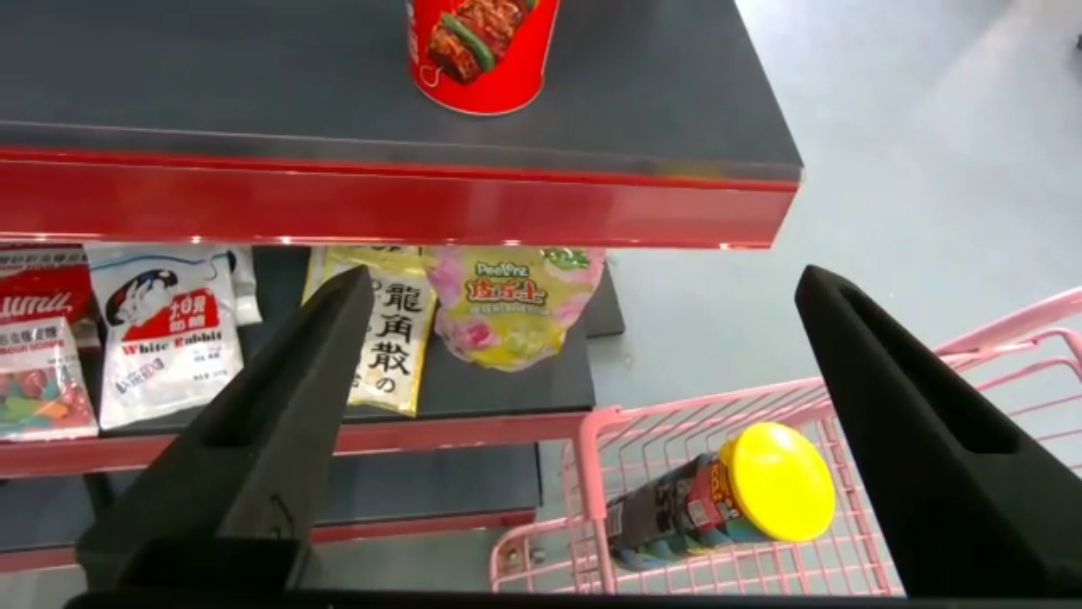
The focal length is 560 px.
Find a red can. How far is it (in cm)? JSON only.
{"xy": [479, 39], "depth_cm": 21.6}
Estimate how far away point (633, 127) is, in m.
0.27
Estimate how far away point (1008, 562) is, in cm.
6.6
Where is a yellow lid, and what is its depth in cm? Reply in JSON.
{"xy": [783, 484], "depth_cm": 32.2}
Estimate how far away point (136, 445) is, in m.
0.57
